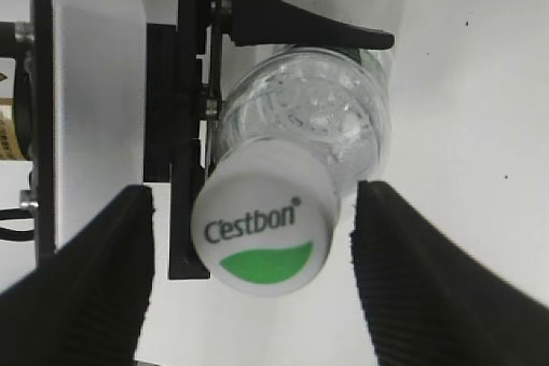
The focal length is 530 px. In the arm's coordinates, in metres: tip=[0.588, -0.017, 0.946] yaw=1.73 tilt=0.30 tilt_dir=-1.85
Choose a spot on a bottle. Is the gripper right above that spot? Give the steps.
Bottle: at (312, 114)
Where the gripper would land: (255, 221)
Error right in the image ~ 0.005 m
Error up in the image ~ 0.010 m
Image right, in the arm's axes = (cos(yaw), sin(yaw)) = (cos(1.73), sin(1.73)) = (-0.159, 0.987)
Image up, in the arm's axes = (-sin(yaw), cos(yaw)) = (-0.987, -0.159)
Move = error right * image right + error up * image up = 0.005 * (-0.159, 0.987) + 0.010 * (-0.987, -0.159) = (-0.011, 0.003) m
Goal = tip + move = (0.588, -0.017) + (-0.011, 0.003) = (0.577, -0.014) m
Length of the move = sqrt((-0.011)**2 + 0.003**2) = 0.011 m
Lined up (within 0.02 m)? 0.011 < 0.02, so yes
